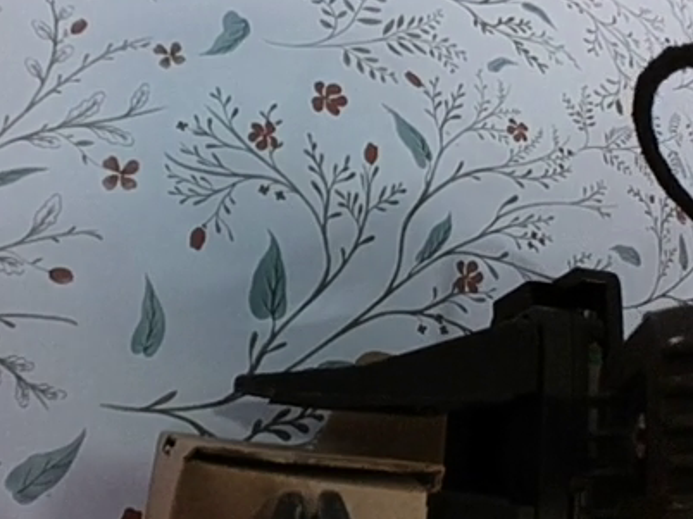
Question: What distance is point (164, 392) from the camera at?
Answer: About 18 cm

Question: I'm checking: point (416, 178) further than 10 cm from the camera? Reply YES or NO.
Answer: YES

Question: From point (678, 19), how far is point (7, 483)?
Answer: About 55 cm

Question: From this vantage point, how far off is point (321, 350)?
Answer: About 21 cm

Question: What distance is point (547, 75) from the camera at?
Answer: About 31 cm

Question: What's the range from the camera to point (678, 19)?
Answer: About 42 cm

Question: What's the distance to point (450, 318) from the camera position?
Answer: About 24 cm

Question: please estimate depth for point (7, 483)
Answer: About 15 cm

